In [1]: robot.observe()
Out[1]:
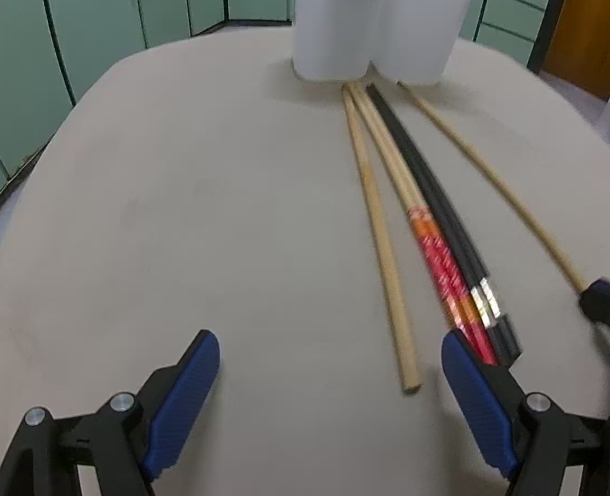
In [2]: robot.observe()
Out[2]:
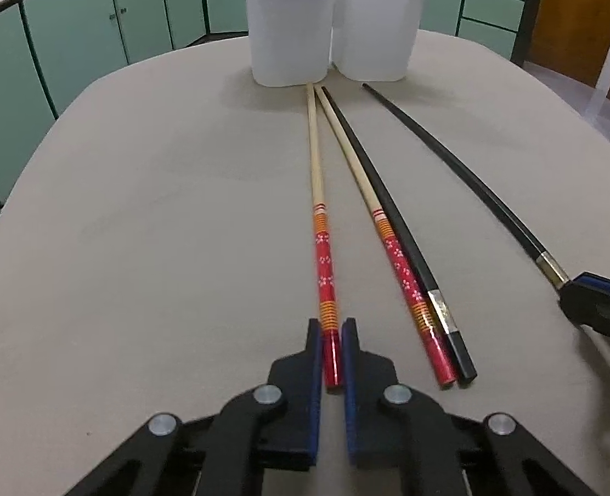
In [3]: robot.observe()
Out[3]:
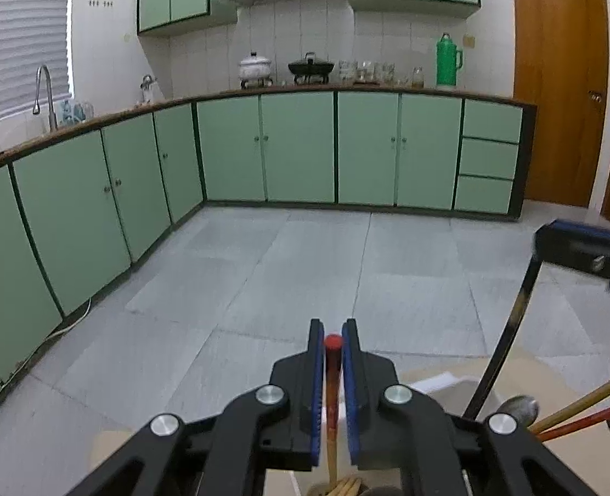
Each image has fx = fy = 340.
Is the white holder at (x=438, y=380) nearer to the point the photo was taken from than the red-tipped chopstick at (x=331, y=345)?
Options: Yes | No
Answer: No
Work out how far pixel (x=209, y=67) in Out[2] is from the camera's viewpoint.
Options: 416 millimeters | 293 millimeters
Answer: 293 millimeters
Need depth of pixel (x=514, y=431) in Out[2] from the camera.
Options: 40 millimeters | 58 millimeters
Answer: 58 millimeters
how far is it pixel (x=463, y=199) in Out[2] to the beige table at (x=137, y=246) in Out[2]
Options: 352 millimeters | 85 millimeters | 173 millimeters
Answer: 173 millimeters
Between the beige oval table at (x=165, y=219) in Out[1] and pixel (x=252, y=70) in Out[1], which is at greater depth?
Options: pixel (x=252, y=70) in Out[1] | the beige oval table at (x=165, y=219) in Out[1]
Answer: pixel (x=252, y=70) in Out[1]
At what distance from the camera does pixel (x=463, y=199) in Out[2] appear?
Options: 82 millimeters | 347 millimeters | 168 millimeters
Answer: 168 millimeters
